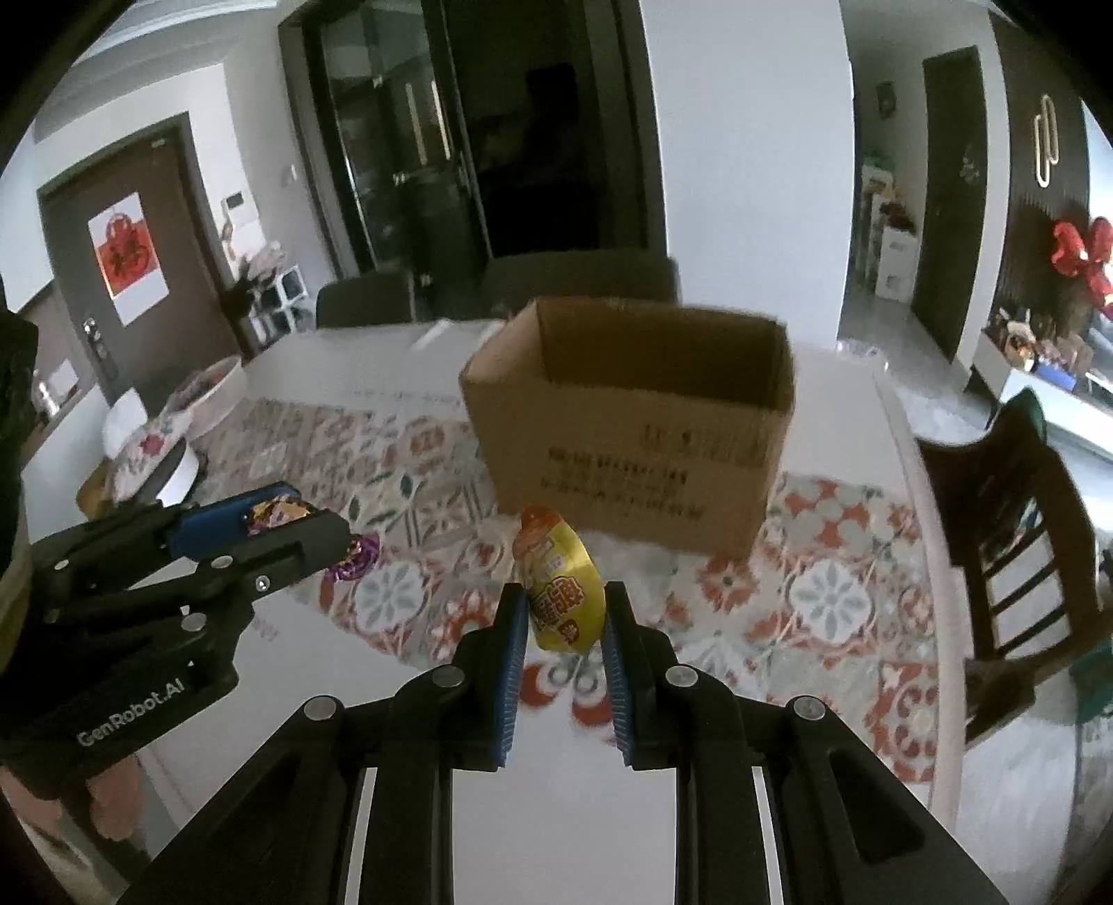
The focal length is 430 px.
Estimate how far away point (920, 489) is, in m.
0.337
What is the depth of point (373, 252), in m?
1.697
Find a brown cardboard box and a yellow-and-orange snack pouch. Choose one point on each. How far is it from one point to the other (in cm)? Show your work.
Brown cardboard box: at (643, 419), depth: about 26.0 cm
Yellow-and-orange snack pouch: at (558, 573), depth: about 10.5 cm
Difference across the image: about 7.9 cm
Depth difference = 26.0 - 10.5 = 15.5 cm
Total distance = sqrt(difference across the image^2 + depth difference^2) = sqrt(7.9^2 + 15.5^2) = 17.4 cm
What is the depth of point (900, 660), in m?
0.231
